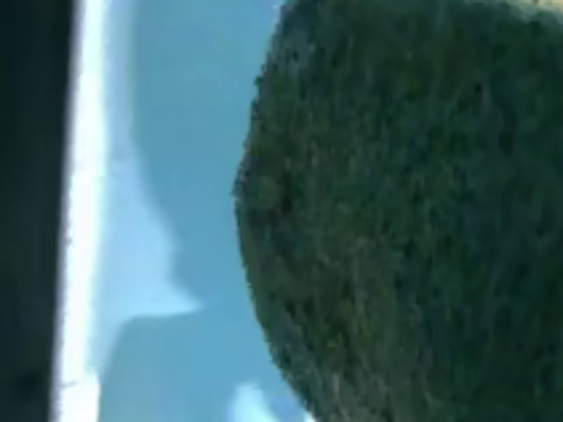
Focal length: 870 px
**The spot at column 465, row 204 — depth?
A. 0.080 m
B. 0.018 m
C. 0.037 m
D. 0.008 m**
A

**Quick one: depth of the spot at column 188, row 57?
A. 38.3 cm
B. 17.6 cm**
B

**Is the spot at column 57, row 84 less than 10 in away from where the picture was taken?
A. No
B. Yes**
B

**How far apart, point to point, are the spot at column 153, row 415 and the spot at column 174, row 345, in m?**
0.017 m

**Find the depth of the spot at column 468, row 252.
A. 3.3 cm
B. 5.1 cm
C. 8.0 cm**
C

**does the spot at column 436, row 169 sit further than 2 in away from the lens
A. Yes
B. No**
A

